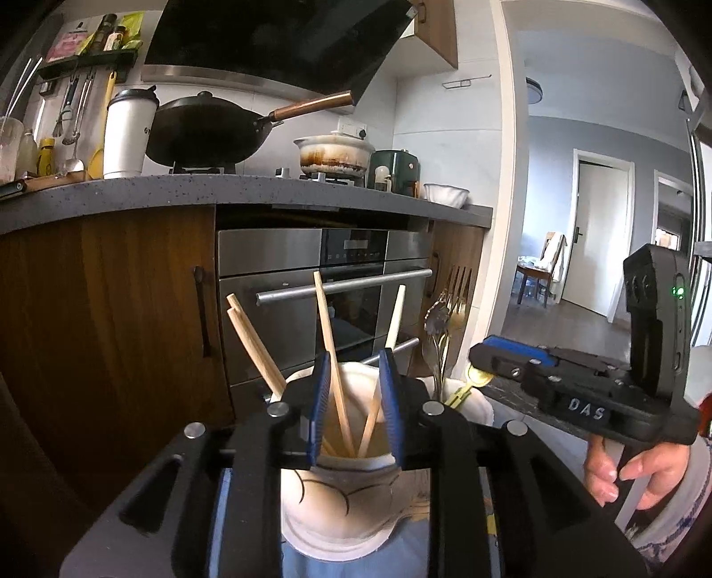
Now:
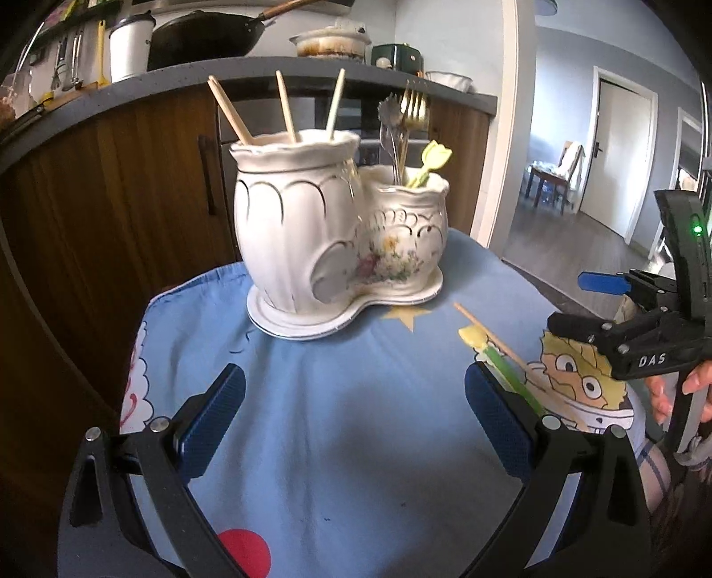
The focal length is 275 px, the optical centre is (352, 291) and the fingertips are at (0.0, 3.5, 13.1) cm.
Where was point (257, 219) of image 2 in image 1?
[313, 506]
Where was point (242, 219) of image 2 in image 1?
[294, 501]
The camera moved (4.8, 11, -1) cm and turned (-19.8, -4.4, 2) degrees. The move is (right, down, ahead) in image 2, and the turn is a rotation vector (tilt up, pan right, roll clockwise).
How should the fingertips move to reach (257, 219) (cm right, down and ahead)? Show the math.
Same point in image 1: (313, 506)
Lens distortion: too large to triangulate
Estimated depth ≈ 15.0 cm
Right of the camera ≈ -5.5 cm
Down from the camera ≈ -4.2 cm
Offset = (right, down, depth) − fingertips = (-5.5, -4.2, 15.0) − (0.0, 3.5, 13.1) = (-5.5, -7.7, 1.9) cm
Between the fingers? no
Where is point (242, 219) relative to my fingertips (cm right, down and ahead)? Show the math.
Same point in image 1: (294, 501)
Lens distortion: too large to triangulate
Estimated depth ≈ 15.6 cm
Right of the camera ≈ -6.8 cm
Down from the camera ≈ -4.4 cm
Offset = (right, down, depth) − fingertips = (-6.8, -4.4, 15.6) − (0.0, 3.5, 13.1) = (-6.8, -7.9, 2.5) cm
Between the fingers? no
